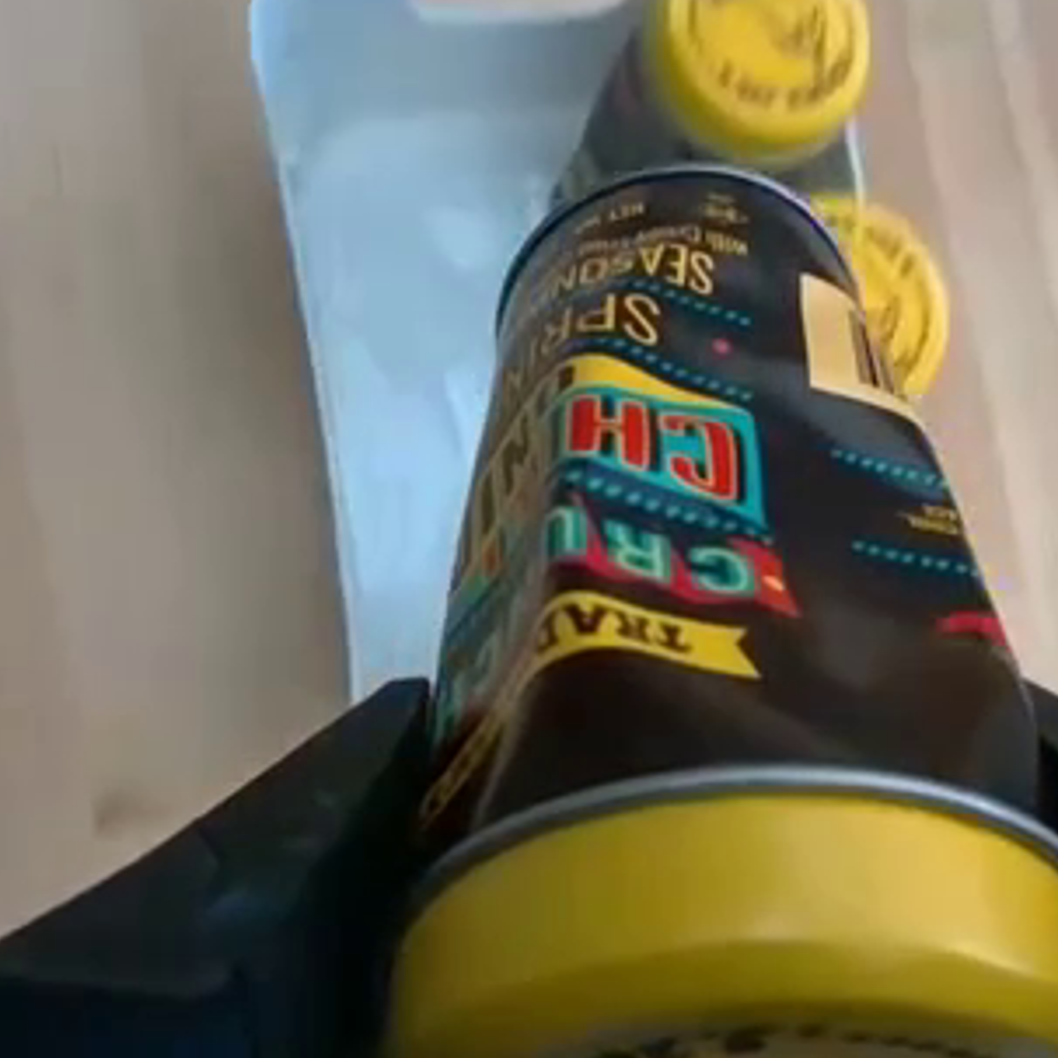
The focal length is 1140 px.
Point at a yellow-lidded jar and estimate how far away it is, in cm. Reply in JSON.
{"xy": [902, 281], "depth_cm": 23.1}
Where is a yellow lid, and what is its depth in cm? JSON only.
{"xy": [752, 29], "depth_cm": 23.0}
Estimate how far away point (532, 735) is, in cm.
6.8
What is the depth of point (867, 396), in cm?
10.9
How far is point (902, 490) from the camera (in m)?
0.098
